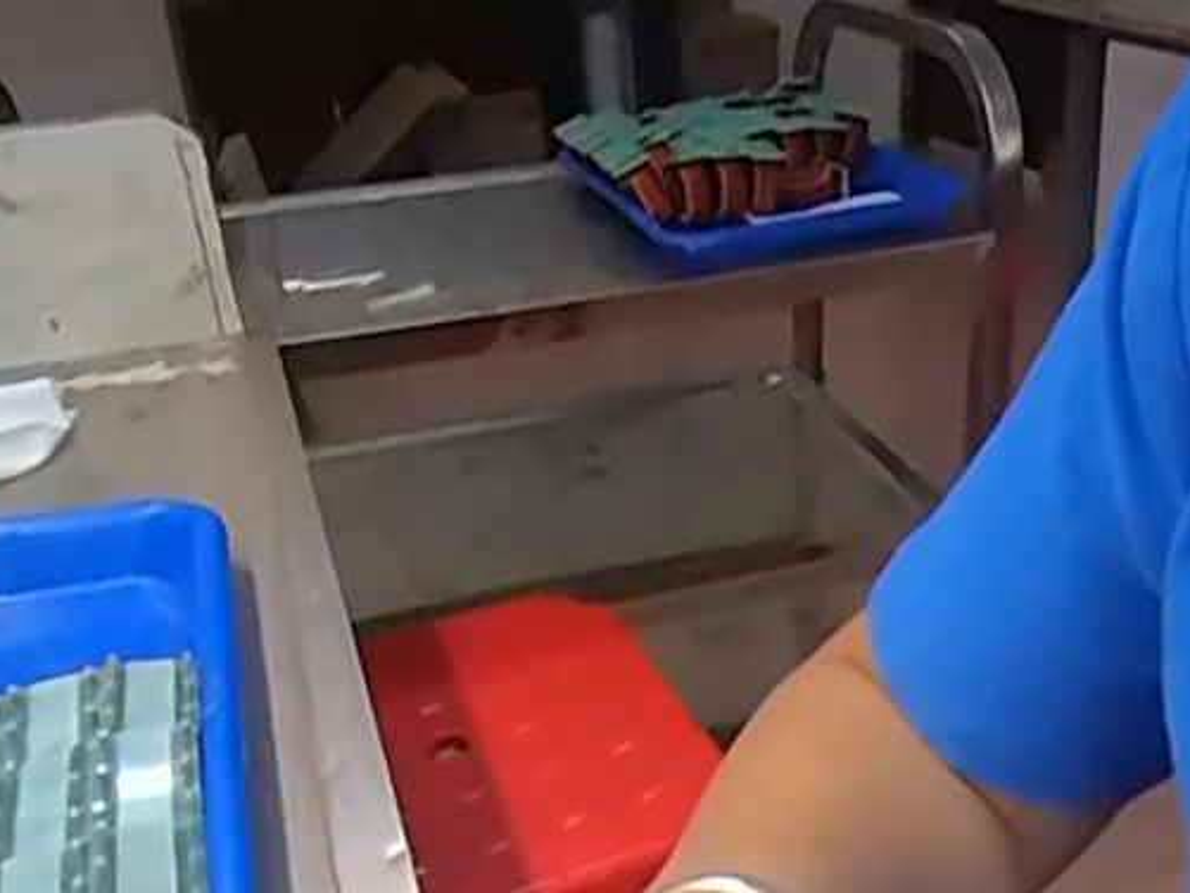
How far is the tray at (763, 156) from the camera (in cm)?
110.7
